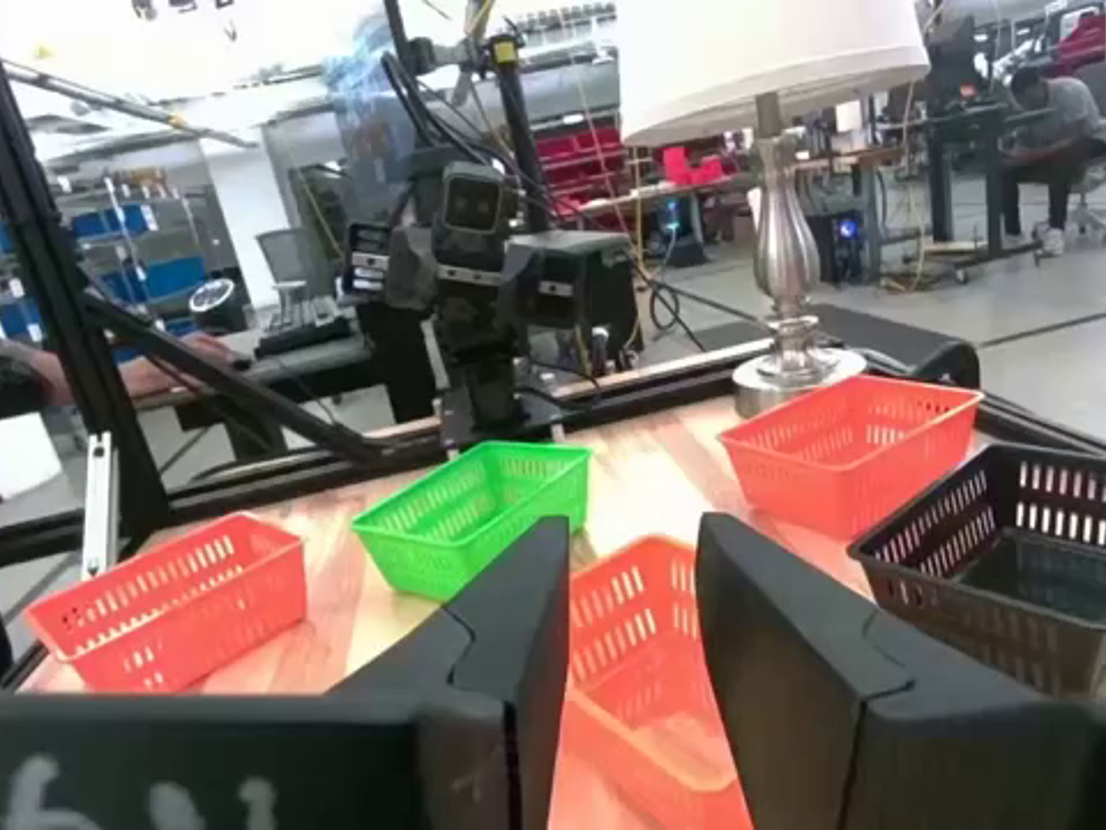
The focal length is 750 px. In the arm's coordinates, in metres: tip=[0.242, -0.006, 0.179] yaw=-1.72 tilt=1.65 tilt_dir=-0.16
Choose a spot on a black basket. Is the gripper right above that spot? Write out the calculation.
Black basket: at (1028, 561)
Where the gripper would land: below the image
Gap right in the image ≈ 0.213 m
Gap up in the image ≈ 0.279 m
Image right, in the arm's axes = (cos(yaw), sin(yaw)) = (cos(-1.72), sin(-1.72)) = (-0.149, -0.989)
Image up, in the arm's axes = (-sin(yaw), cos(yaw)) = (0.989, -0.149)
Move = gap right × image right + gap up × image up = 0.213 × (-0.149, -0.989) + 0.279 × (0.989, -0.149) = (0.244, -0.252) m
New position = tip + move = (0.242, -0.006) + (0.244, -0.252) = (0.486, -0.258) m
Length of the move = √(0.244² + (-0.252)²) = 0.351 m
Lined up (within 0.02 m)? 0.351 ≥ 0.02, so no
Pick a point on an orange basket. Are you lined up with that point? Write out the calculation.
Orange basket: at (173, 612)
Where the gripper would land: below the image
Gap right in the image ≈ -0.284 m
Gap up in the image ≈ 0.305 m
Image right, in the arm's axes = (cos(yaw), sin(yaw)) = (cos(-1.72), sin(-1.72)) = (-0.149, -0.989)
Image up, in the arm's axes = (-sin(yaw), cos(yaw)) = (0.989, -0.149)
Move = gap right × image right + gap up × image up = -0.284 × (-0.149, -0.989) + 0.305 × (0.989, -0.149) = (0.344, 0.235) m
New position = tip + move = (0.242, -0.006) + (0.344, 0.235) = (0.586, 0.229) m
Length of the move = √(0.344² + 0.235²) = 0.417 m
Lined up (within 0.02 m)? 0.417 ≥ 0.02, so no
